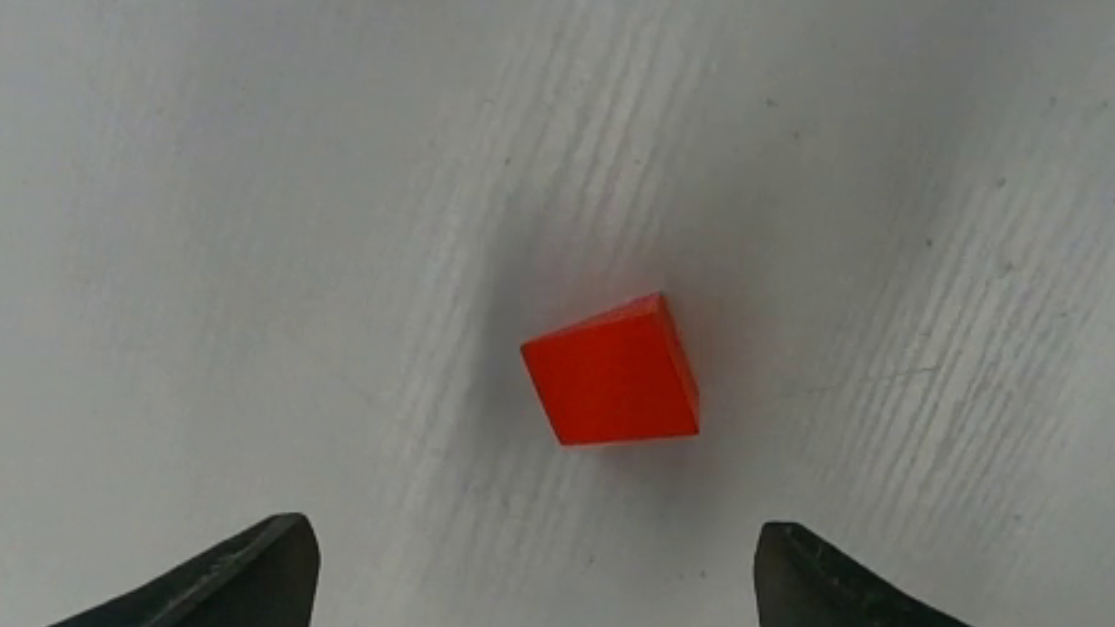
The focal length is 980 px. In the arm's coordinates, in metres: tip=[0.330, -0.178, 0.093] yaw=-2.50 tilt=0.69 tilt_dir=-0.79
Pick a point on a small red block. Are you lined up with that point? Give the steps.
Small red block: pixel (611, 376)
Spot straight below the gripper: (581, 449)
Error right in the image ≈ 0.006 m
Error up in the image ≈ 0.017 m
Image right, in the arm's axes = (cos(yaw), sin(yaw)) = (cos(-2.50), sin(-2.50)) = (-0.801, -0.598)
Image up, in the arm's axes = (-sin(yaw), cos(yaw)) = (0.598, -0.801)
Move = error right · image right + error up · image up = 0.006 · (-0.801, -0.598) + 0.017 · (0.598, -0.801) = (0.005, -0.017) m
Goal = tip + move = (0.330, -0.178) + (0.005, -0.017) = (0.335, -0.195) m
Distance to move = √(0.005² + (-0.017)²) = 0.018 m
Lined up (within 0.02 m)? 0.018 < 0.02, so yes
